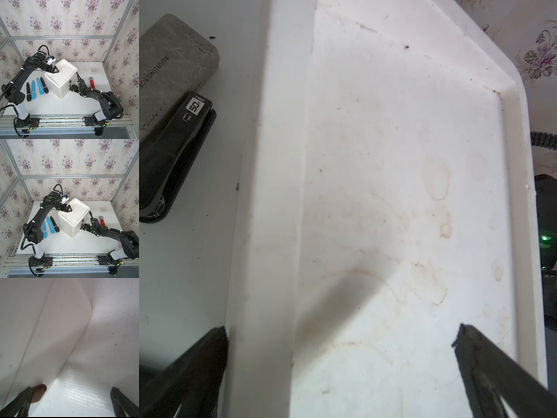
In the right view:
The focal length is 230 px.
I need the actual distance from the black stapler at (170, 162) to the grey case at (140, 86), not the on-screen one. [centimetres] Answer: I'd say 9.3 centimetres.
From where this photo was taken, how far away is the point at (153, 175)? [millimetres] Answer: About 231 millimetres from the camera.
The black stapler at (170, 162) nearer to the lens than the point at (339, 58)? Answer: no
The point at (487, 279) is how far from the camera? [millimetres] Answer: 163 millimetres, roughly.
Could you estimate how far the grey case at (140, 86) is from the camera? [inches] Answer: Its depth is about 10.0 inches.
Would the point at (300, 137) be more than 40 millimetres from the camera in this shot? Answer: yes
